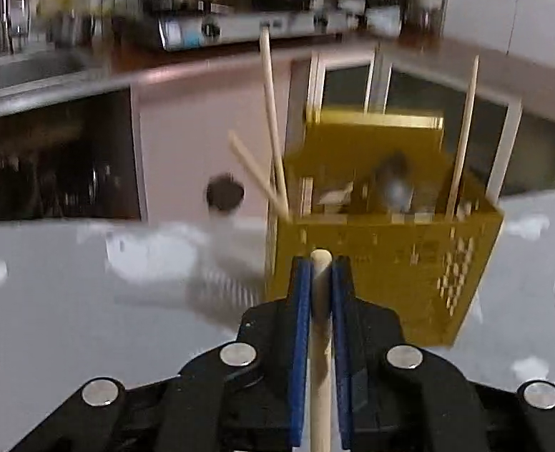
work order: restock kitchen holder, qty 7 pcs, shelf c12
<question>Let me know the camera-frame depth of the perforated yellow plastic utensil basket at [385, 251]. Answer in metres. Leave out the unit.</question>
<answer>0.271</answer>
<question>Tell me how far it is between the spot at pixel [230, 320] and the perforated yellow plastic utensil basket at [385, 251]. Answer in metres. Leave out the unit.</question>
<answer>0.142</answer>
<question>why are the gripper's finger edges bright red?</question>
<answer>they aren't red, they're blue.</answer>
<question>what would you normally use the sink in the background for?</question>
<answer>it's for washing things like dishes and hands.</answer>
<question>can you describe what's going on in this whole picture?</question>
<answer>a gripper with dark arms and blue-edged fingers is holding a pale stick upright over a grey surface. in front of it is a yellow-brown basket with a few more thin sticks poking out. the background is blurry and looks like a kitchen, with a counter and part of a sink.</answer>
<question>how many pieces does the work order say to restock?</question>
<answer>7 pcs</answer>
